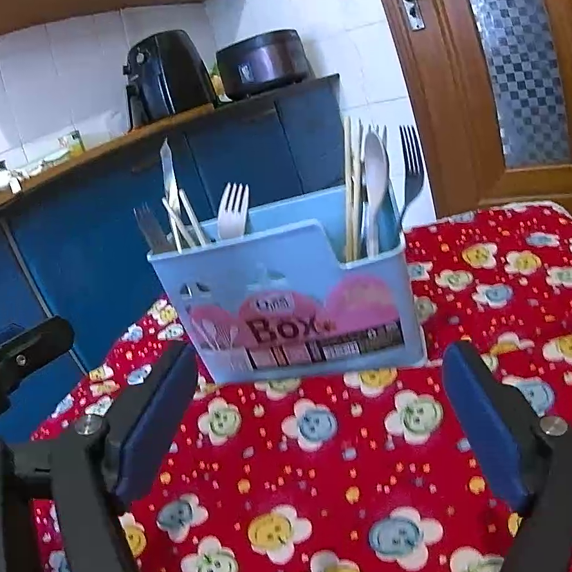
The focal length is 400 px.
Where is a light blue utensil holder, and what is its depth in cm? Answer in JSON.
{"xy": [272, 302], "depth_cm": 26.9}
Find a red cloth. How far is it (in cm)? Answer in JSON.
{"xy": [325, 502], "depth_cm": 19.9}
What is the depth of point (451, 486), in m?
0.183
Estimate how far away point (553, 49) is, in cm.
100.8
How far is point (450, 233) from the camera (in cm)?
44.9
